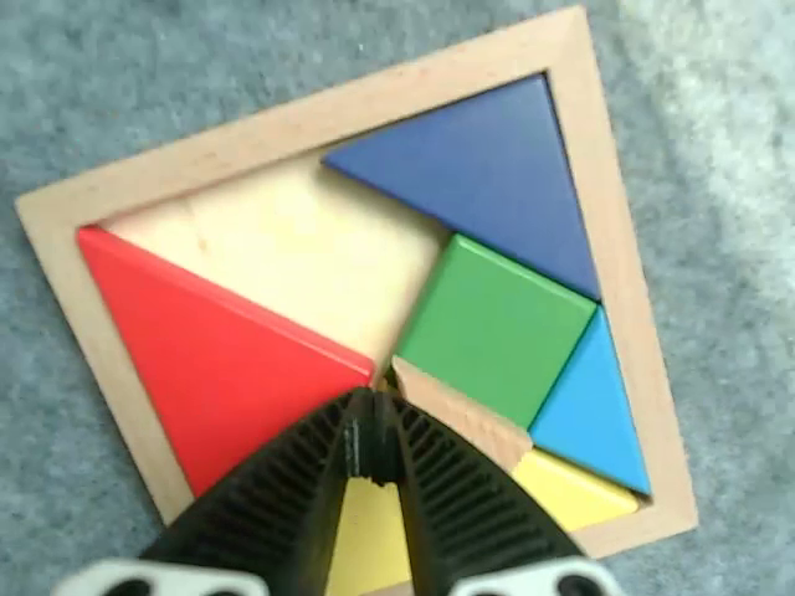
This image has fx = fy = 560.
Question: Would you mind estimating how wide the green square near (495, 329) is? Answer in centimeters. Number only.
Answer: 3.5

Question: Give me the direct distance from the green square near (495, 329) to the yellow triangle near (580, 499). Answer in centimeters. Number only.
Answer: 4.7

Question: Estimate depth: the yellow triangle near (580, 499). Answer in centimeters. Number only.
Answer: 13.1

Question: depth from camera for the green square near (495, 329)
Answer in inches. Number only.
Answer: 4.8

